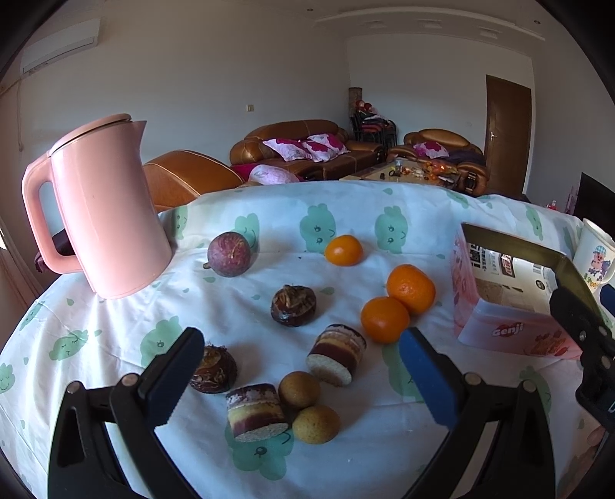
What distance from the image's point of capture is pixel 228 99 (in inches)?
81.38

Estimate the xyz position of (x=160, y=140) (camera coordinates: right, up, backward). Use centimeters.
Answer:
(-132.2, 114.9, -170.1)

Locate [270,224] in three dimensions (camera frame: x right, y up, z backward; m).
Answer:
(-0.039, 0.048, -0.295)

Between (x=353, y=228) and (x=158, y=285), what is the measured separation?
0.251 meters

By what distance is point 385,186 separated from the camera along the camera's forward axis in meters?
0.293

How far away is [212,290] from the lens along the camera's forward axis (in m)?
0.234

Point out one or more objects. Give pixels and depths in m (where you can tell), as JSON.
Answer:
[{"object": "Genji tin", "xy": [515, 307]}, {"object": "pink kettle", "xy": [104, 215], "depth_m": 0.190}, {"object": "smaller orange", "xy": [384, 319], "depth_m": 0.163}, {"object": "table", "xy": [115, 326], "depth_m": 0.192}]

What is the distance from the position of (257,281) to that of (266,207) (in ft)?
0.343

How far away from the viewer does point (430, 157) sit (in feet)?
9.019

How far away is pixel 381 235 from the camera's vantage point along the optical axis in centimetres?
28.1

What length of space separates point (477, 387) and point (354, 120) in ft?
14.493

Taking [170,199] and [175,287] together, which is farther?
[170,199]

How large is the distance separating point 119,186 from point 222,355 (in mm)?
216

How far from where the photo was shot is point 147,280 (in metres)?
0.254

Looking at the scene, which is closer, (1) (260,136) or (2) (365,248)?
(2) (365,248)

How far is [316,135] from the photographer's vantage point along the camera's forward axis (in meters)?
2.724

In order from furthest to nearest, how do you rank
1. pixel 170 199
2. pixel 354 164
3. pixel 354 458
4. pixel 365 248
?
pixel 354 164 > pixel 170 199 > pixel 365 248 > pixel 354 458

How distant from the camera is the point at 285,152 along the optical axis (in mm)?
2175
